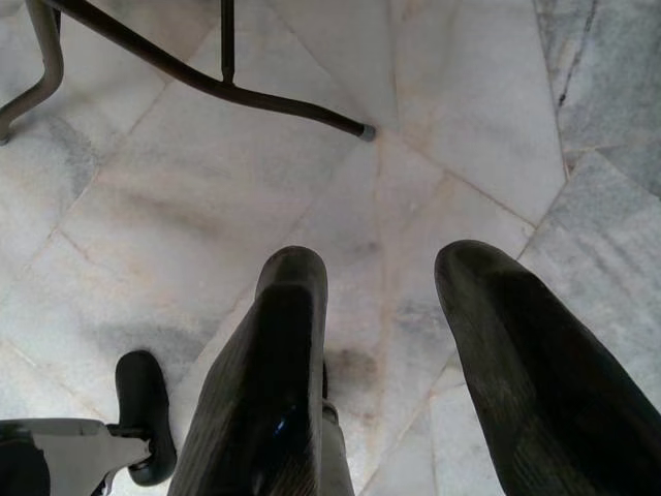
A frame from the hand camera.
Point column 570, row 321 sits 0.066 meters from the camera.
The Euclidean distance from point column 570, row 321 to the pale tiled floor at column 464, row 115 measures 0.671 meters.
The estimated depth of the pale tiled floor at column 464, row 115 from the camera is 0.674 meters.
By my estimate, point column 589, row 179 is 0.660 meters from the camera.
The distance from the camera to point column 530, row 38 comes out to 0.689 meters.
The range from the camera to point column 82, row 76 is 0.697 meters.
